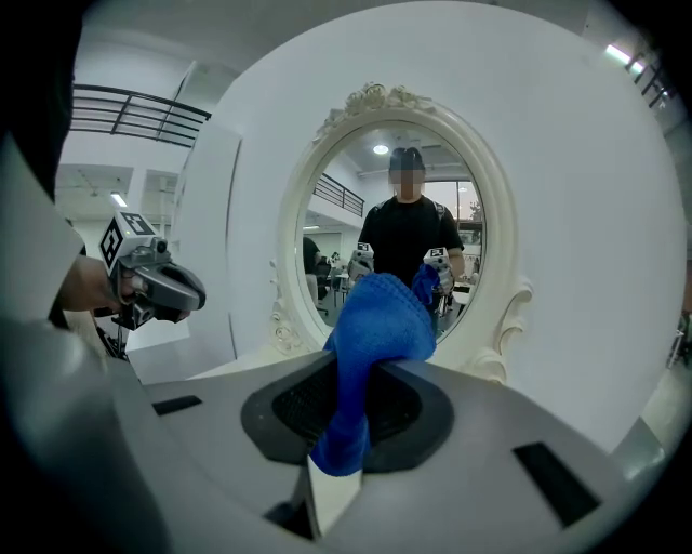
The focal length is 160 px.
Prompt: What depth would a depth sensor at the camera report for the spot at (305, 363) in centimetres? No need to be exact.
Response: 8 cm

Prompt: Taking depth into account, what's the distance between the spot at (305, 363) and the blue cloth seen at (374, 346) in centimetres? No need to be exact.
Response: 4 cm

Prompt: Checking: how far is the spot at (277, 372) from the spot at (280, 356) in centimetres? No need to be exact.
Response: 54 cm

Prompt: What is the distance between the spot at (262, 223) and the spot at (291, 287), measured point to point in centimetres? No need to be exact.
Response: 33 cm

Prompt: Pick the farther one: the blue cloth seen at (374, 346) or the spot at (280, 356).
Response: the spot at (280, 356)

Prompt: Of the spot at (398, 366) and the spot at (291, 287), which has the smaller depth?
Response: the spot at (398, 366)

